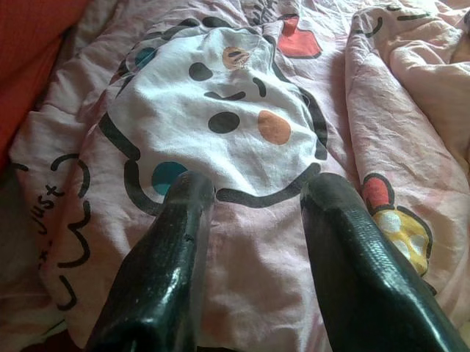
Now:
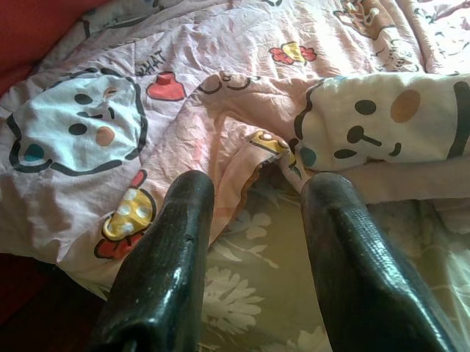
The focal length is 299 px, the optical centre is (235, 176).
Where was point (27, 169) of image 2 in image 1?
hidden
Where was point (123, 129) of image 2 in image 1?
[286, 111]
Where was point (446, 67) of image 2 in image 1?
out of view
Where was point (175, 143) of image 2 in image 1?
[392, 120]
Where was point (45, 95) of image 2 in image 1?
[151, 72]
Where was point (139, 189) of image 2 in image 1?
[396, 208]
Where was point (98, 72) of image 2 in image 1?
[200, 25]
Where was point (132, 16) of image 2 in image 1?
out of view
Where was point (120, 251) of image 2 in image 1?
hidden
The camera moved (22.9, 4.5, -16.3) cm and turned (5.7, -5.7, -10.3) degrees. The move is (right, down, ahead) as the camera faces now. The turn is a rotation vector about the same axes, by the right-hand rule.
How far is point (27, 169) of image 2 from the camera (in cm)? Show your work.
Match in image 1: hidden, so can't triangulate
Depth ≈ 35.9 cm
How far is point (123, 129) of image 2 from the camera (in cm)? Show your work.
Match in image 1: (286, 111)
Lens distortion: small
Without the rotation = (286, 111) rotated by (-5.7, 5.7, 10.3) degrees = (324, 153)
Disparity in x = 324 − 123 = 201 px
Pixels from centre = 324 − 235 = 89 px
Depth = (focal length × move right − pixels from centre × move ahead) ÷ disparity = (299 × 22.9 − 89 × (-16.3)) ÷ 201 = (6847.1 − (-1450.7)) ÷ 201 = 8297.8 ÷ 201 = 41.3 cm
